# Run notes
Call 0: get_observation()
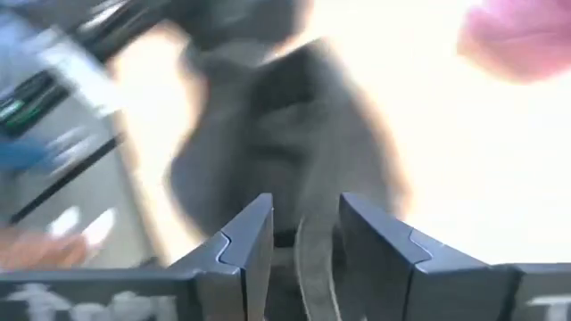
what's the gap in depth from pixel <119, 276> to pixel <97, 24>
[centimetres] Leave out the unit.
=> 49.3
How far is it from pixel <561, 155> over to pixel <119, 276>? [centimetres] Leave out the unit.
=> 36.5
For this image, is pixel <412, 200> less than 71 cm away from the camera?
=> yep
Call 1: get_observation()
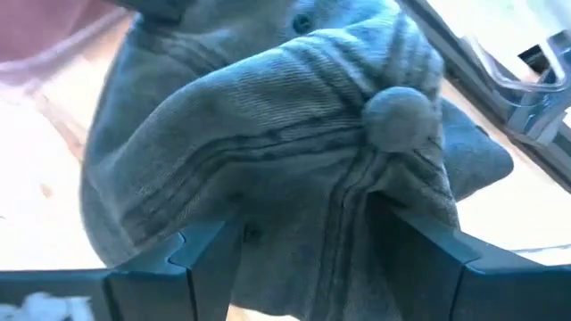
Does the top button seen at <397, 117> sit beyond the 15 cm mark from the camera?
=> nope
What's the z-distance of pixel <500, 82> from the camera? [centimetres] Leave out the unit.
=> 18.3
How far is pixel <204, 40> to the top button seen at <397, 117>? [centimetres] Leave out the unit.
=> 7.6
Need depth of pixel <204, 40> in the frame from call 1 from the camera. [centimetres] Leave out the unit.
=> 10.9
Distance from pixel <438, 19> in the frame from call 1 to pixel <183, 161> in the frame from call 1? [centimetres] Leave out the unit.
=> 19.2
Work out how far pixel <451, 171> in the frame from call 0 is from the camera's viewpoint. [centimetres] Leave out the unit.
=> 29.9
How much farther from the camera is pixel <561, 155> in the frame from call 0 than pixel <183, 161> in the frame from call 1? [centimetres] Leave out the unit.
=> 17.6
